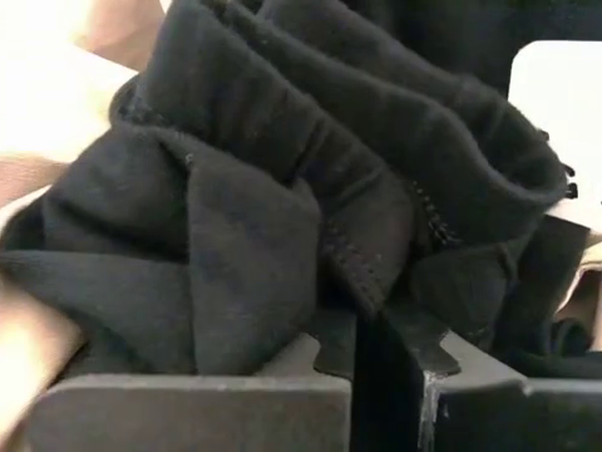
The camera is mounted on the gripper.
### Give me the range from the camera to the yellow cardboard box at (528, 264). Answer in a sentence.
I can't see the yellow cardboard box here.

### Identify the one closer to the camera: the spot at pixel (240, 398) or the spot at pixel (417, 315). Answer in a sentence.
Pretty sure it's the spot at pixel (240, 398).

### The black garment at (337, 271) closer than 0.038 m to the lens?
no

